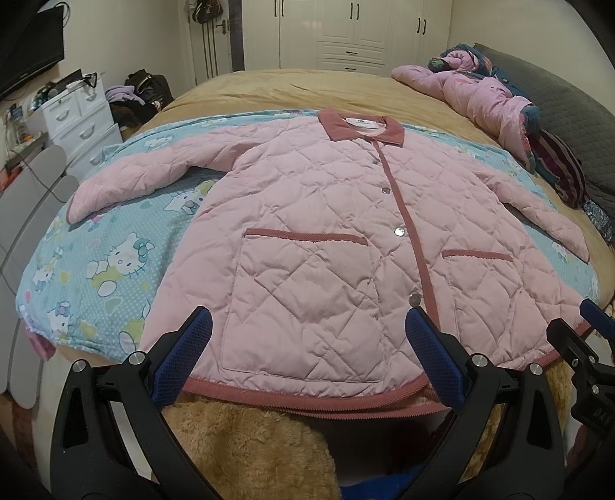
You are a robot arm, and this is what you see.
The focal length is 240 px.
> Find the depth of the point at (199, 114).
67.4 cm
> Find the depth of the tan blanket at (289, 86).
97.0 cm
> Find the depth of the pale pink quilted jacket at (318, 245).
26.4 cm
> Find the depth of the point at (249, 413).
14.5 cm
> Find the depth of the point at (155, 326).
17.5 cm
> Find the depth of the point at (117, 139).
109.7 cm
